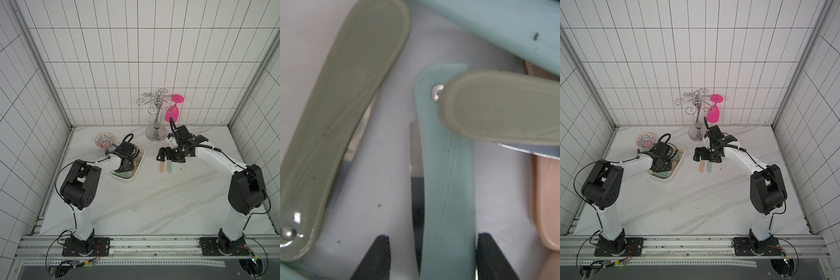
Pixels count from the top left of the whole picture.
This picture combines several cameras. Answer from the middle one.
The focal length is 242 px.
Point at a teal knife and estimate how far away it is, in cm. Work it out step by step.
Pixel: (444, 171)
Edge pixels: (424, 193), (474, 192)
Apparent span = √((474 - 424)² + (193 - 192)²) = 50 px
Actual span ≈ 1.7 cm
Depth = focal length × actual span / apparent span = 242 × 1.7 / 50 = 8.2 cm
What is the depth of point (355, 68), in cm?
8.2
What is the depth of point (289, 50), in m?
0.090
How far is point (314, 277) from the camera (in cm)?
9.0
